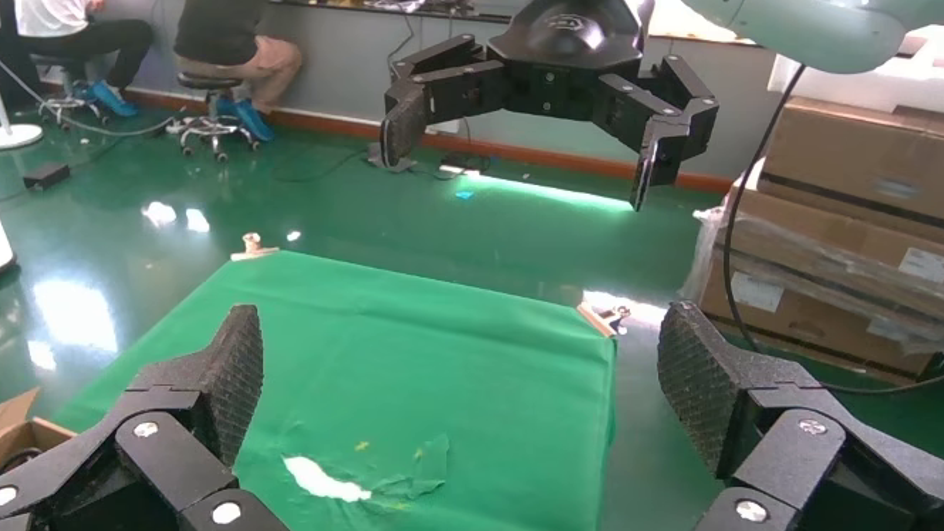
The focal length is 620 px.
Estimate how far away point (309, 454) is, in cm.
64.6
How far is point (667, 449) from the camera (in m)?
1.745
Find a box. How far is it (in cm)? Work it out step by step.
Location: (913, 174)
Edge pixels: (890, 228), (918, 116)
Span in the image = √((918 − 890)² + (228 − 116)²) = 115 px
Actual span ≈ 29.2 cm
Distance from the camera = focal length × actual span / span in the image = 620 × 29.2 / 115 = 157.4 cm
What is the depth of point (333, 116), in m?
3.660
